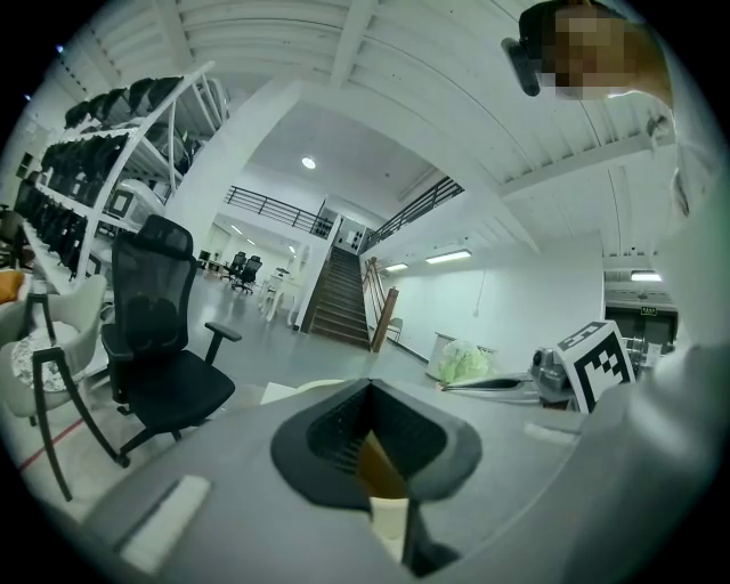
is the spot at (276, 184) further away than 260 centimetres from cam
Answer yes or no. -> yes
Work out how far the spot at (355, 145) is from the camera's viewpoint. Use cm. A rough figure will do. Write numbers in words. -> three hundred eighty-two centimetres
Note to self: check how much farther the spot at (413, 180) is from the camera than the spot at (403, 154). Use cm. A rough figure will do. Write numbers in words. -> seventy-seven centimetres
What depth would a depth sensor at the camera report for the spot at (382, 156), in cm? A rough figure will do. Write numbers in words. -> four hundred four centimetres
Estimate the distance between the camera and the spot at (470, 351). Use cm. A rough figure will do. Write numbers in words. -> forty-six centimetres
